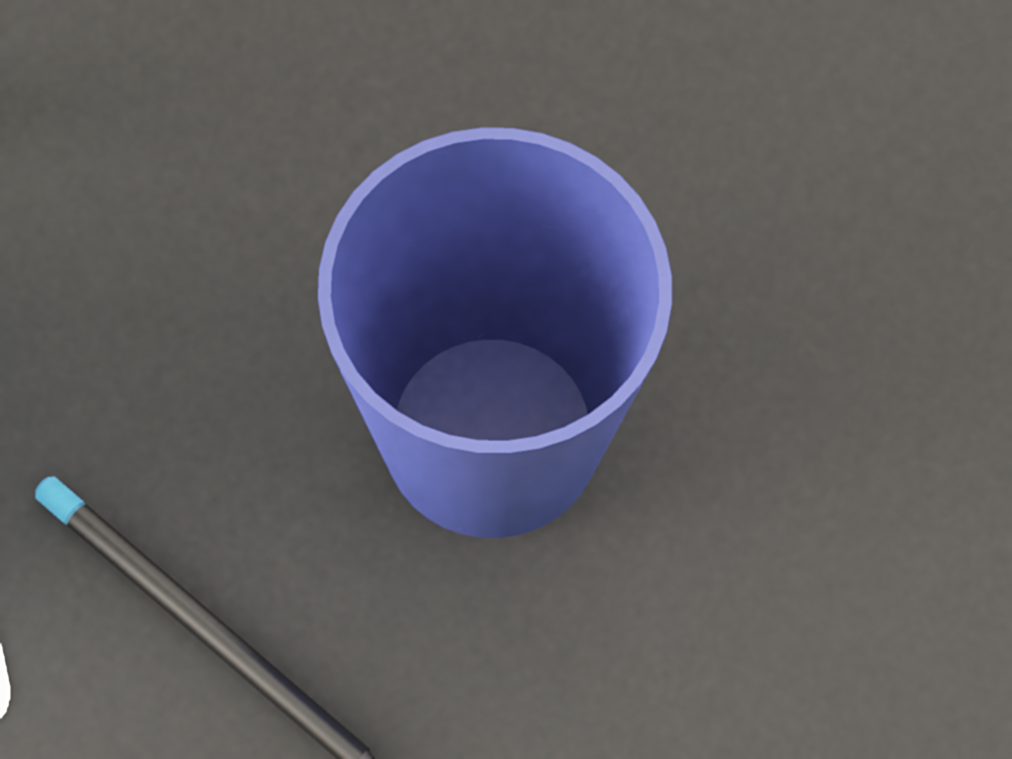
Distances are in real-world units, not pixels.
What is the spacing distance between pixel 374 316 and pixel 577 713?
0.118 metres

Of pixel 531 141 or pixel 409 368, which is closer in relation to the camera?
pixel 531 141

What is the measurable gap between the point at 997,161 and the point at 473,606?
0.199 metres

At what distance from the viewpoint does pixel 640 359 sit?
2.172ft

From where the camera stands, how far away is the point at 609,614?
2.423 feet

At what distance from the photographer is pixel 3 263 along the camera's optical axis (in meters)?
0.773

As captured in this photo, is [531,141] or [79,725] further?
[79,725]

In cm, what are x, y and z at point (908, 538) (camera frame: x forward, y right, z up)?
(74.7, 10.9, -4.3)

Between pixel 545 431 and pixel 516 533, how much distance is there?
1.18 inches

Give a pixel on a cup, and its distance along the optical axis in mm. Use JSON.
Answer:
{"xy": [494, 320], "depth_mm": 753}

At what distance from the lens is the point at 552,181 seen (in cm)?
68.7

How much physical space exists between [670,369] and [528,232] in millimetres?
75

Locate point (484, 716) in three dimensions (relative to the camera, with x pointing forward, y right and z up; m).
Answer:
(0.728, -0.006, -0.089)

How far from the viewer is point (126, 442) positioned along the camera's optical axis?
0.754m

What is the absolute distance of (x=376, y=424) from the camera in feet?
2.197

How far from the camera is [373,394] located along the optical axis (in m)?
0.650

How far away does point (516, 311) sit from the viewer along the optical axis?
74.7 centimetres

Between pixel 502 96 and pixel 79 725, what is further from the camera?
pixel 502 96
